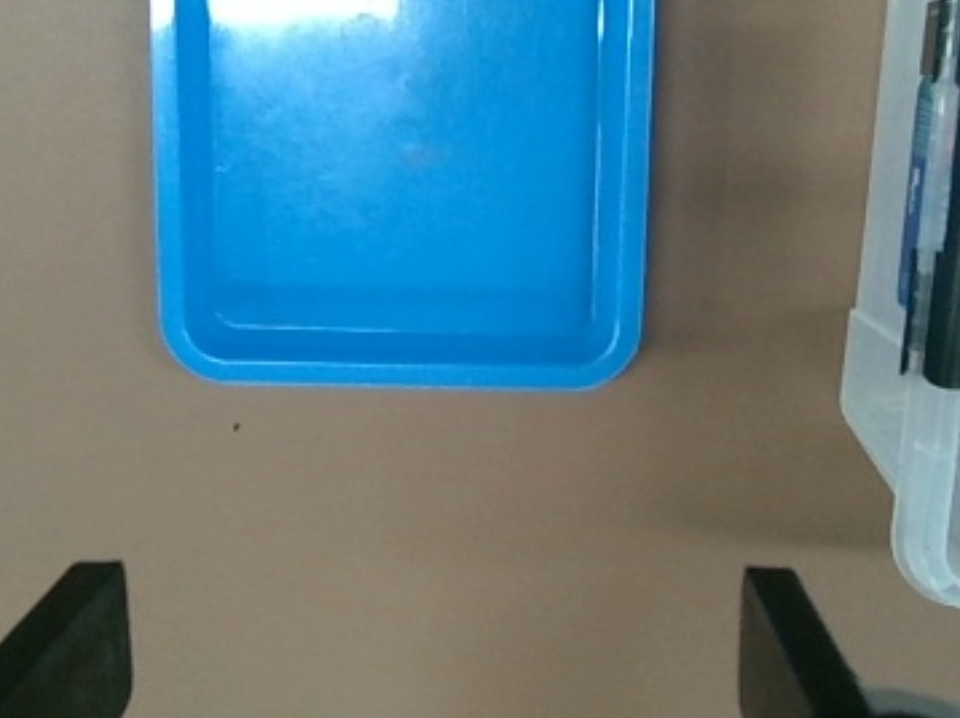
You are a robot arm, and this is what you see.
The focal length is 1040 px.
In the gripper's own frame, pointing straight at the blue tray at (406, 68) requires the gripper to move up.
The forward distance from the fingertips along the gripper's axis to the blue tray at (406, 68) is 42.2 centimetres.
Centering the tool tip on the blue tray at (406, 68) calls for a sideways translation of 4.2 centimetres to the left.
